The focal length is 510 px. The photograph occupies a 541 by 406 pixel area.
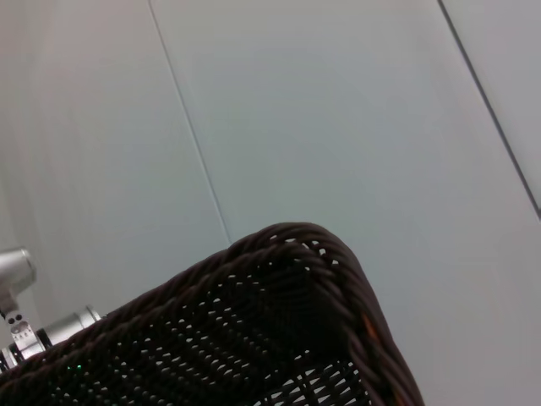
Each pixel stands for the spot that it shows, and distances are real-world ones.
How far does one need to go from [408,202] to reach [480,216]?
69 millimetres

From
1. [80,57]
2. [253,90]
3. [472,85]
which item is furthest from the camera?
[80,57]

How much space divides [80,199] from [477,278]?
753mm

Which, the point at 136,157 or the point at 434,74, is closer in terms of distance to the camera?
the point at 434,74

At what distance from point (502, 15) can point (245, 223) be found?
1.205 feet

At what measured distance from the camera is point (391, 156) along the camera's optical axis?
1.672 feet

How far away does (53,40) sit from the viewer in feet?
3.358

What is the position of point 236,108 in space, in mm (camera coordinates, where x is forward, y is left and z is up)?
(661, 52, 123)

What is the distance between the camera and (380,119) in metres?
0.518

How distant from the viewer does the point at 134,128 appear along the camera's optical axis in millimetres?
831

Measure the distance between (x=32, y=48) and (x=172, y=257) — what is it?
0.637 metres

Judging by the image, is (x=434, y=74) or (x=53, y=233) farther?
(x=53, y=233)

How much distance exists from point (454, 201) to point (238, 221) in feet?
0.946

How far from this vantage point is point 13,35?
1.165 metres

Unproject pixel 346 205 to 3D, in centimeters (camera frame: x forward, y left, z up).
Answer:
(54.8, -7.5, -0.2)

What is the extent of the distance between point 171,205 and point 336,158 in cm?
31.3

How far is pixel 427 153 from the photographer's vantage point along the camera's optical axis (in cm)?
48.6

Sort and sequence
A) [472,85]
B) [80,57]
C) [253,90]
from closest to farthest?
[472,85]
[253,90]
[80,57]

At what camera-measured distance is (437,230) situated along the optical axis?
1.576ft

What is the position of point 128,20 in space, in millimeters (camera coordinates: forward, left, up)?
(831, 238, 295)

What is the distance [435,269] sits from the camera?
482 millimetres

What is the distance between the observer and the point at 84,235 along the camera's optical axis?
96.3 centimetres
